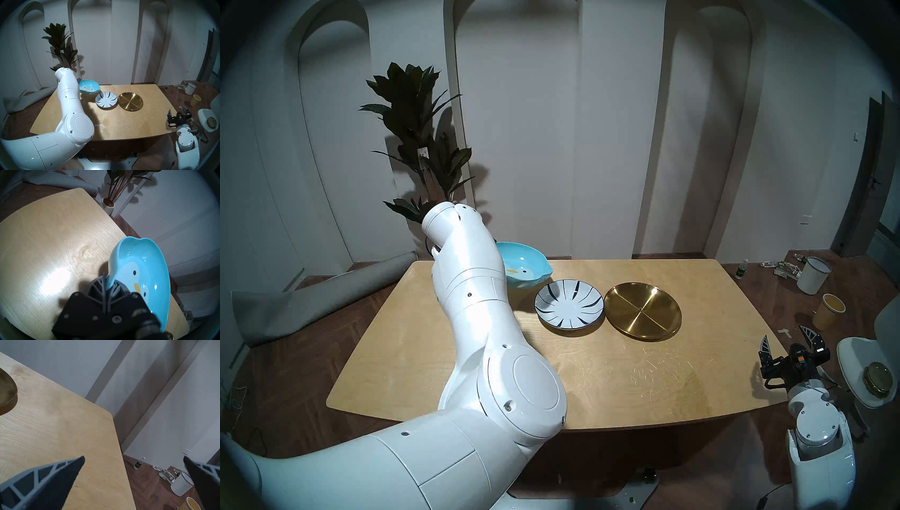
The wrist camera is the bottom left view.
The range from the camera to pixel <196, 408> is 6.2 feet.
From the viewpoint, pixel <7, 394> is farther than pixel <112, 509> by approximately 0.2 feet.
The distance between the lens and pixel <122, 444> is 7.3 feet.
Between pixel <171, 446> and pixel <137, 484>, the nearer to the camera turns out to be pixel <137, 484>.
Pixel <137, 410> lies at roughly 6.6 feet from the camera.
